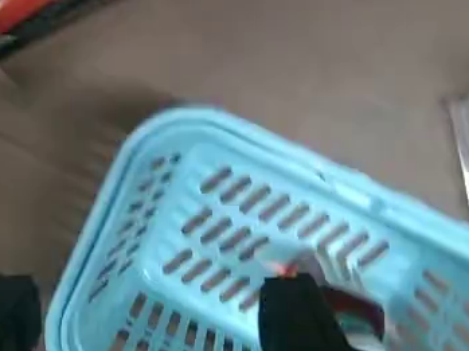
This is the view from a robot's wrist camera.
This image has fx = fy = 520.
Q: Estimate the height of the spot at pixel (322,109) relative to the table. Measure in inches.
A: Its height is 0.0 inches.
